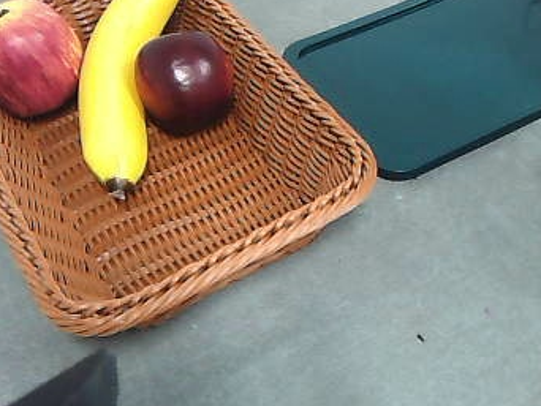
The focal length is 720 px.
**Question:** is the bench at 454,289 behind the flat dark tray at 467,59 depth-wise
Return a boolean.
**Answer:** false

